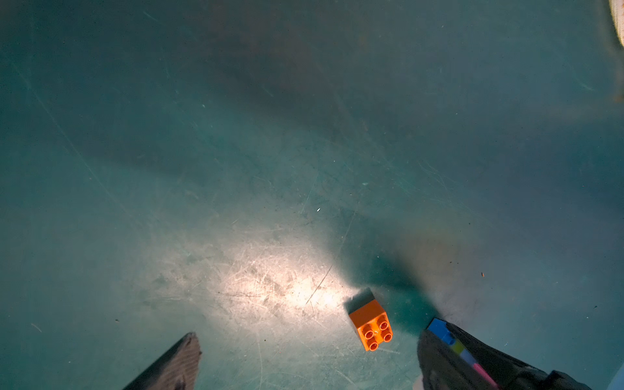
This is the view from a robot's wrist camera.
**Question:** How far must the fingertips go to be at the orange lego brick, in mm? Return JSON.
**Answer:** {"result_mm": 137}

